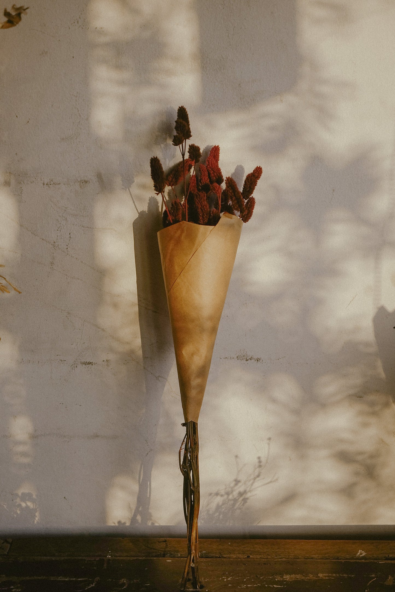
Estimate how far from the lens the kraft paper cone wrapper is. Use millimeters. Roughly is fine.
617 mm
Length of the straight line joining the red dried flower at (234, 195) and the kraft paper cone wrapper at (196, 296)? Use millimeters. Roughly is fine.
144 mm
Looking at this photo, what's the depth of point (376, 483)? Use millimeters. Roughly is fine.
740 mm
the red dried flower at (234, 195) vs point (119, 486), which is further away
point (119, 486)
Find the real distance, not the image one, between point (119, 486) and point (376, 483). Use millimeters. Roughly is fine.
407 mm
